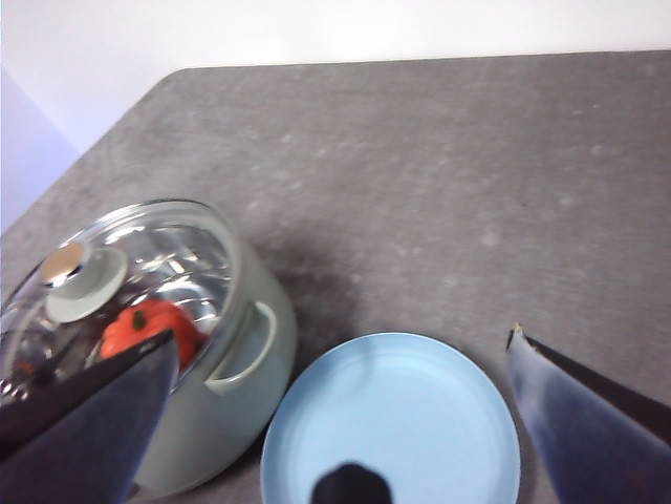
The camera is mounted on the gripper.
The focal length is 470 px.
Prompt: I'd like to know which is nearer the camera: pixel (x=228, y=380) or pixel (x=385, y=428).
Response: pixel (x=228, y=380)

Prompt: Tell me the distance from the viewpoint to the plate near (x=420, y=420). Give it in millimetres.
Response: around 392 mm

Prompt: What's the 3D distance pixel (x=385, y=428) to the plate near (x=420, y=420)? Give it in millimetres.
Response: around 31 mm

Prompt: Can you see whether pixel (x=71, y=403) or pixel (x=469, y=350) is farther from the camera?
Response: pixel (x=469, y=350)

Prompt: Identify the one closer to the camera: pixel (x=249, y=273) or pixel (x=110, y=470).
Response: pixel (x=110, y=470)

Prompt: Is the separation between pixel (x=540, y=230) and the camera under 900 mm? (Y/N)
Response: Y

